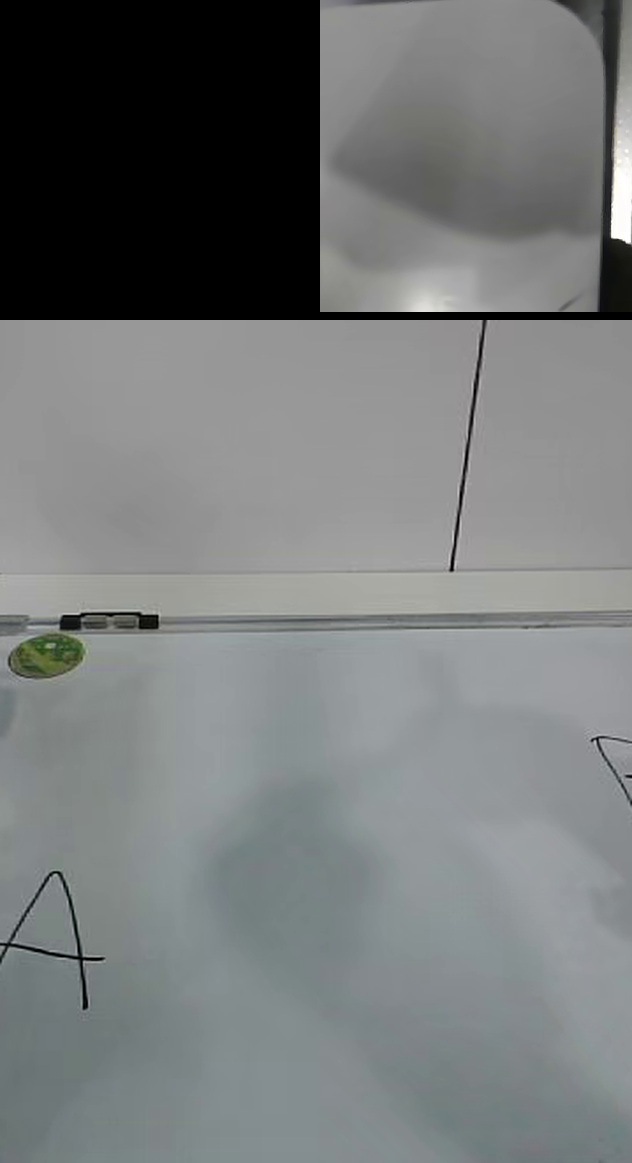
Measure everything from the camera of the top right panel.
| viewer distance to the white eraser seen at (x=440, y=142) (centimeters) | 9 |
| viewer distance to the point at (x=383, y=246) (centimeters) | 10 |
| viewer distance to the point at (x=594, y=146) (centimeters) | 9 |
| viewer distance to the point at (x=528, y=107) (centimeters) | 9 |
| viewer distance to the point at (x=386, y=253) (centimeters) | 10 |
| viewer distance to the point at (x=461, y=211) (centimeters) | 9 |
